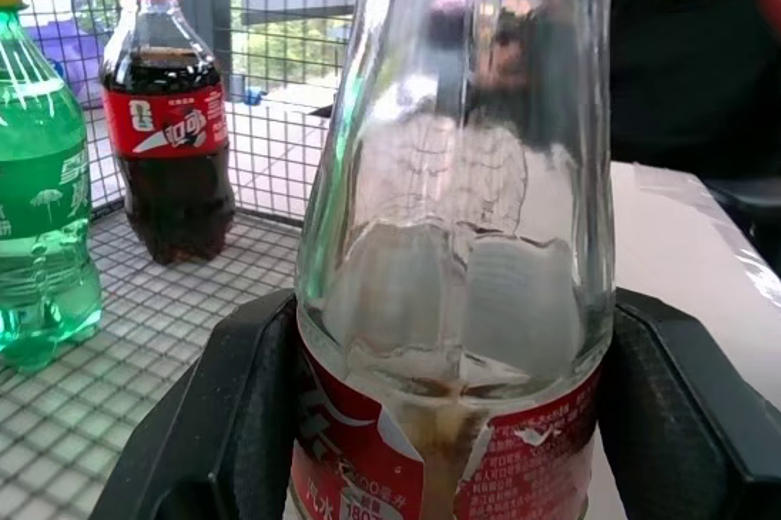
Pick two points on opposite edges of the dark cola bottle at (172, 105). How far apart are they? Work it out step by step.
Actual size ≈ 5.7 cm
Edges: (106, 111), (222, 101)
Size in pixels = √((222 - 106)² + (111 - 101)²) = 116 px
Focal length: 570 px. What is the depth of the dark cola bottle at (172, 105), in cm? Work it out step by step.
Distance from the camera = focal length · actual size / size in pixels = 570 · 5.7 / 116 = 28.0 cm
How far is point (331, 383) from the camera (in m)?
0.07
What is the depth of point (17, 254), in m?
0.21
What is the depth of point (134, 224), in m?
0.32
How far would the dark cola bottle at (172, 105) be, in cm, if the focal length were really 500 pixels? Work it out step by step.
Distance from the camera = focal length · actual size / size in pixels = 500 · 5.7 / 116 = 24.6 cm
